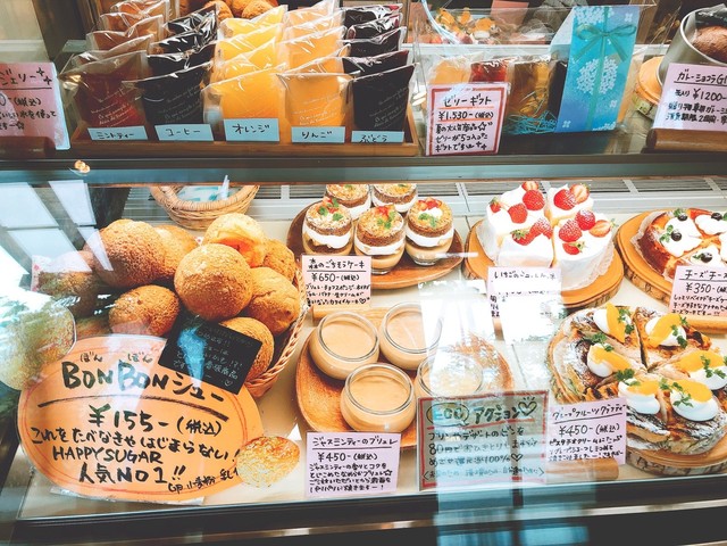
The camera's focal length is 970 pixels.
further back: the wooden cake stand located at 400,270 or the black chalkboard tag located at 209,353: wooden cake stand
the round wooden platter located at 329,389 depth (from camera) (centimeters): 104.8
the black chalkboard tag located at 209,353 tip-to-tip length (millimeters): 86
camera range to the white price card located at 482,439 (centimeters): 99.0
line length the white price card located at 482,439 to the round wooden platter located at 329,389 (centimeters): 17.4
